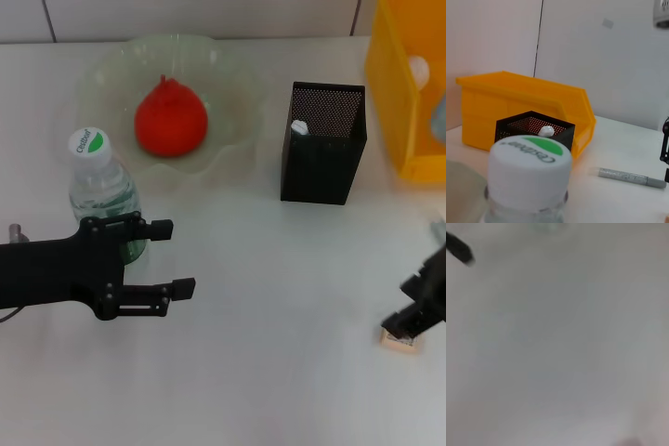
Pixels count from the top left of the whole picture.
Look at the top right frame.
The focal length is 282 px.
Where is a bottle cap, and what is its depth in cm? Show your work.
Location: (528, 160)
Endpoints: (488, 166), (568, 179)
Size in pixels = √((568 − 488)² + (179 − 166)²) = 81 px
Actual size ≈ 3.0 cm
Distance from the camera = focal length × actual size ÷ size in pixels = 282 × 3.0 ÷ 81 = 10.4 cm
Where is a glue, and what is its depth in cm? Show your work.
Location: (631, 178)
Endpoints: (590, 170), (666, 185)
Size in pixels = √((666 − 590)² + (185 − 170)²) = 77 px
Actual size ≈ 12.7 cm
Distance from the camera = focal length × actual size ÷ size in pixels = 282 × 12.7 ÷ 77 = 46.5 cm
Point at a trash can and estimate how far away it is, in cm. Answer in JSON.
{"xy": [512, 107], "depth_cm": 45.1}
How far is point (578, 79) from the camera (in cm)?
82.9
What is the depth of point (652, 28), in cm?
75.5
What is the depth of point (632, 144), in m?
0.65
